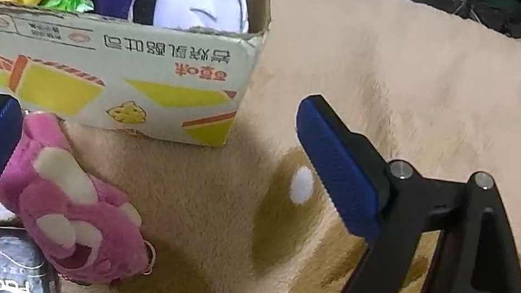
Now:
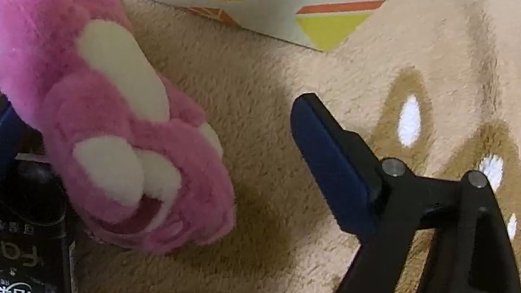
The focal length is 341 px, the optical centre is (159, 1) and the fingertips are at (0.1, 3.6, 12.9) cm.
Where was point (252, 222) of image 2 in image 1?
[176, 266]
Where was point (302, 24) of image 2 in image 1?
[189, 133]
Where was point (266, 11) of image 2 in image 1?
[163, 128]
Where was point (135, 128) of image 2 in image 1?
[71, 208]
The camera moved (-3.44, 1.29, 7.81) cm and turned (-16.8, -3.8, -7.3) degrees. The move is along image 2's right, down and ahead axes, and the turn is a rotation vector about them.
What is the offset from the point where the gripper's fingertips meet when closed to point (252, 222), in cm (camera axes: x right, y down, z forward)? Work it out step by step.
Same point in image 1: (176, 266)
Lens distortion: too large to triangulate
Depth ≈ 11.5 cm
Right of the camera ≈ 3.8 cm
Down from the camera ≈ 9.0 cm
Offset = (right, down, depth) - fingertips = (3.8, 9.0, 11.5) - (0.1, 3.6, 12.9) = (3.7, 5.4, -1.4) cm
Between the fingers? no
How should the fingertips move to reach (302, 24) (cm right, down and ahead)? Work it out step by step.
Same point in image 1: (189, 133)
Lens distortion: too large to triangulate
Depth ≈ 13.5 cm
Right of the camera ≈ 6.0 cm
Down from the camera ≈ 1.0 cm
Offset = (right, down, depth) - fingertips = (6.0, 1.0, 13.5) - (0.1, 3.6, 12.9) = (5.9, -2.6, 0.6) cm
Between the fingers? no
